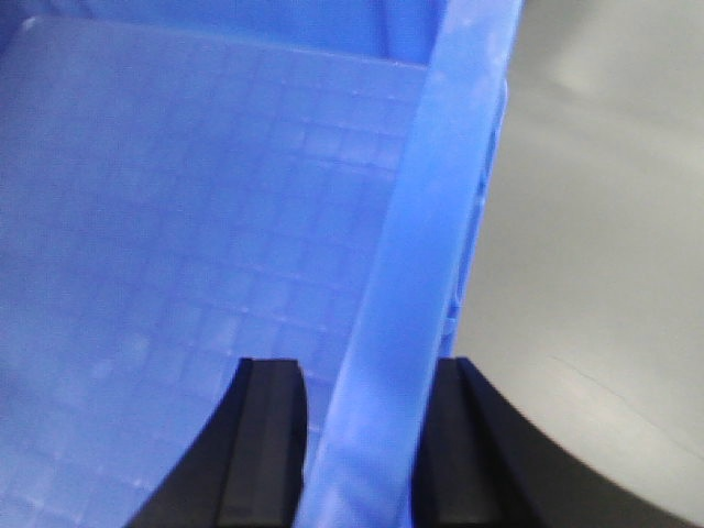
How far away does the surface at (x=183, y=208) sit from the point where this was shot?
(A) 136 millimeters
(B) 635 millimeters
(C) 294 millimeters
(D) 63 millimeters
(C)
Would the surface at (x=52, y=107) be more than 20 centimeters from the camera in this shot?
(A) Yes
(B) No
(A)
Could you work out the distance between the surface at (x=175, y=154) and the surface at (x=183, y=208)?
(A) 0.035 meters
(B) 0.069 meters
(A)
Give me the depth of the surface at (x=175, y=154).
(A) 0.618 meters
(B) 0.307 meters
(B)
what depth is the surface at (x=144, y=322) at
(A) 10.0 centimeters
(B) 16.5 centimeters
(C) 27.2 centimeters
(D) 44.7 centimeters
(C)
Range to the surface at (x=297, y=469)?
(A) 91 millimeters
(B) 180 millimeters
(A)
